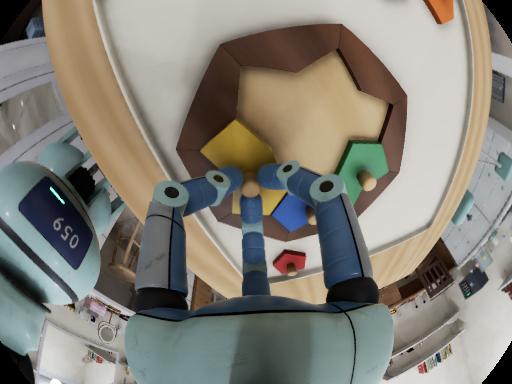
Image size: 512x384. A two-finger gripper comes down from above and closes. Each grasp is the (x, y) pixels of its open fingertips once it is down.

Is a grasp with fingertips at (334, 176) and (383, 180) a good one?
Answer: Yes

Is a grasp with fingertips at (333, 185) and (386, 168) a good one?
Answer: Yes

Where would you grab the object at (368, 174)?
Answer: [[348, 189], [376, 161]]

